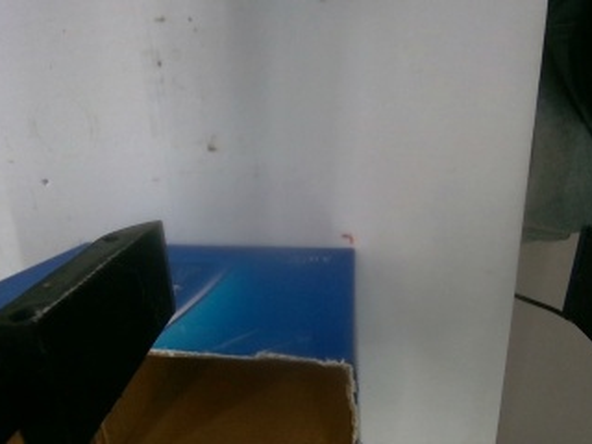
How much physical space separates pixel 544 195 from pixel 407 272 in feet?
0.606

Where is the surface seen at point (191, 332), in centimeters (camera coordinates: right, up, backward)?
(-5.6, -5.9, -22.1)

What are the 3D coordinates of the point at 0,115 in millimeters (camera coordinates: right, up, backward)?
(-248, 90, -357)

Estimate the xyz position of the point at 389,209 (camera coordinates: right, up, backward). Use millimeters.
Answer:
(79, 10, -334)

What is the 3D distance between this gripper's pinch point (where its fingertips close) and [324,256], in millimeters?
221

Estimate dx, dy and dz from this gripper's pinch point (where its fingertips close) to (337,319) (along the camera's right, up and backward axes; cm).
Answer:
(0.6, -4.8, -11.8)

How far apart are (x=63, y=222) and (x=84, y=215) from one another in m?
0.022

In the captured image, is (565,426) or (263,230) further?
(565,426)

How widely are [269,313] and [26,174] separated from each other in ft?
0.895

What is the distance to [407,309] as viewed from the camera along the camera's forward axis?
358mm

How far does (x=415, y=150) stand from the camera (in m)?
0.317

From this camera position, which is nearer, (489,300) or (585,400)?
(489,300)

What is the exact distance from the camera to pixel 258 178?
0.342 meters

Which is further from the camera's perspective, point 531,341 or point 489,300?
point 531,341

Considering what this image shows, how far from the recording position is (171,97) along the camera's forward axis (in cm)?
33.3

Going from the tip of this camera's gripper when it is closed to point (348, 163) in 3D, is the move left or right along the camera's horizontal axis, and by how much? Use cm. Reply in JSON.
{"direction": "right", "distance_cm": 2.5}

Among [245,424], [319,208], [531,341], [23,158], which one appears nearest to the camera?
[245,424]

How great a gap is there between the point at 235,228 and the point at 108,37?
18.1 centimetres

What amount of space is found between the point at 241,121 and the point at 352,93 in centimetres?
9.2

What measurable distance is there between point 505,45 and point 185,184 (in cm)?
27.7

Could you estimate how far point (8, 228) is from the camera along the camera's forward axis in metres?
0.388

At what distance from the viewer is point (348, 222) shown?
34.2 cm

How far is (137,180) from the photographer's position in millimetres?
357

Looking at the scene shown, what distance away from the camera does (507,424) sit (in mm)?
1151

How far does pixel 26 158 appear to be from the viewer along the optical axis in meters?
0.365

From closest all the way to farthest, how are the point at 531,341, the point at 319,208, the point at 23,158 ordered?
1. the point at 319,208
2. the point at 23,158
3. the point at 531,341

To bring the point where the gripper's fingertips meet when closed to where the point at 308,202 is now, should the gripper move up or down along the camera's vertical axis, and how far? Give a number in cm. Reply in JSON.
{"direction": "up", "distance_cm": 2.4}
